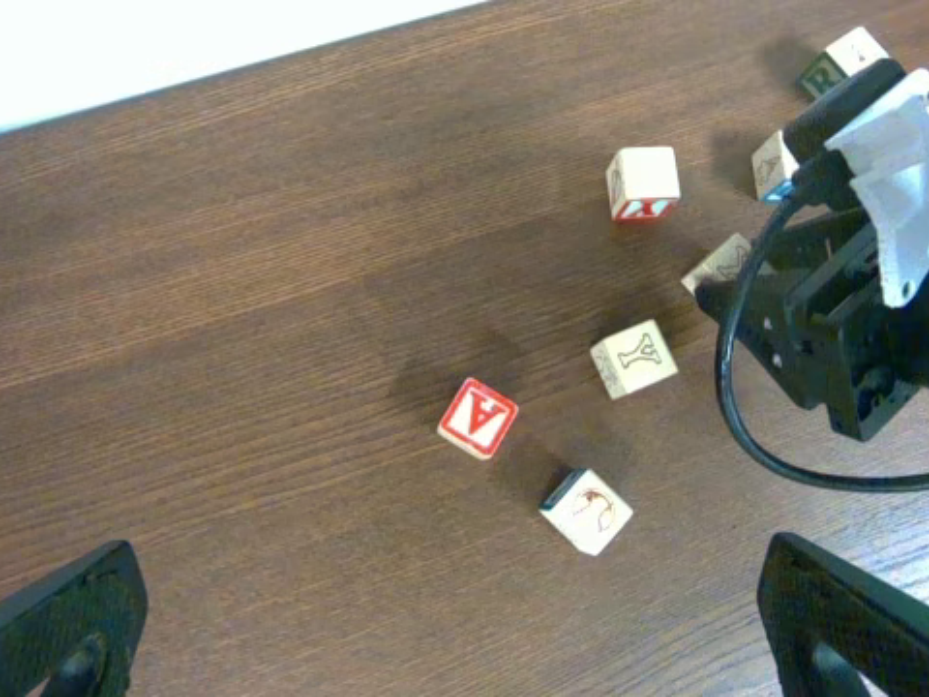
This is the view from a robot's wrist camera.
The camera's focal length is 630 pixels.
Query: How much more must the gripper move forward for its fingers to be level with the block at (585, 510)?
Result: 16.9 cm
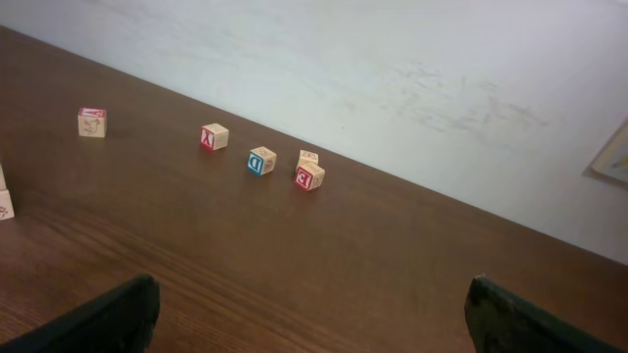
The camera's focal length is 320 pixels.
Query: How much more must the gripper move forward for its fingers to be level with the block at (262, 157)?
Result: 36.4 cm
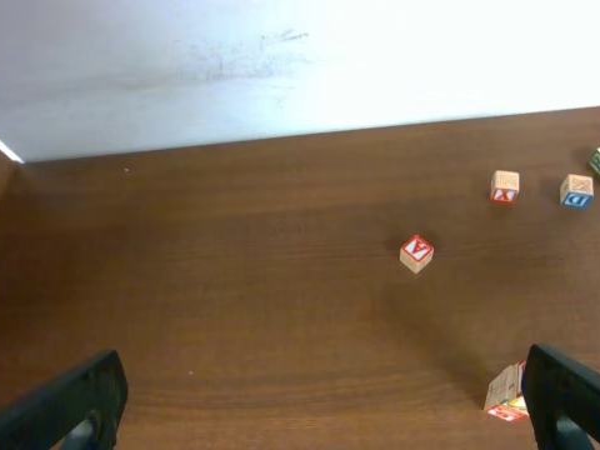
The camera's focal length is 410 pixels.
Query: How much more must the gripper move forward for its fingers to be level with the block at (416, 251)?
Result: 36.9 cm
